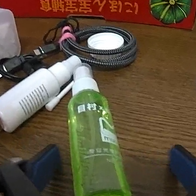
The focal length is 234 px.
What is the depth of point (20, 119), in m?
0.175
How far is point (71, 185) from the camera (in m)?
0.148
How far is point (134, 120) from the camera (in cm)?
19.4
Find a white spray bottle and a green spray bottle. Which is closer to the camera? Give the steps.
White spray bottle: at (35, 94), depth: about 18.3 cm
Green spray bottle: at (98, 143), depth: about 13.7 cm
Depths: 13.7 < 18.3
Closer: green spray bottle
